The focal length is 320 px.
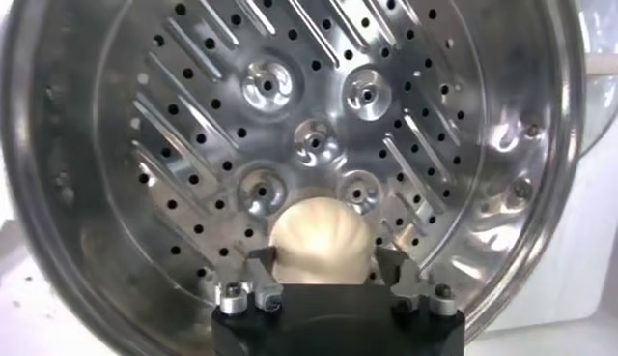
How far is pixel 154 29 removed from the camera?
190mm

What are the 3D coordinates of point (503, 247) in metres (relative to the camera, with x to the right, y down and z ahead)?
(0.131, 0.046, 0.216)

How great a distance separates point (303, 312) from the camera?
0.146 meters

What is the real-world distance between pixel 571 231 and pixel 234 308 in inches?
22.52

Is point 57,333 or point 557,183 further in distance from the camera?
point 57,333

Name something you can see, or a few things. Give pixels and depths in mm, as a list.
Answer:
- perforated floor [315,104]: 225 mm

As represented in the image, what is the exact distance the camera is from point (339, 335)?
0.133m

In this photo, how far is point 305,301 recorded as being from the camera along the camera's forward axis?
0.509 feet

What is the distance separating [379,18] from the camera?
0.725 feet

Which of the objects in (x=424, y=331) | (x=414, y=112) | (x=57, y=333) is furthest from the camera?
(x=57, y=333)

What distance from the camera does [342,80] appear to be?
8.90 inches

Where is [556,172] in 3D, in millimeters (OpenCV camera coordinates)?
(153, -4, 196)

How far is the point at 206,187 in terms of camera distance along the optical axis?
0.215 meters

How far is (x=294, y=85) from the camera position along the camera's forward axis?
8.61 inches

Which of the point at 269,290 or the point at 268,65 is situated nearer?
the point at 269,290

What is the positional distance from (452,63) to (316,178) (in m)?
0.134

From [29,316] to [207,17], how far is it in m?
0.374

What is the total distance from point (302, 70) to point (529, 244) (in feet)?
0.618
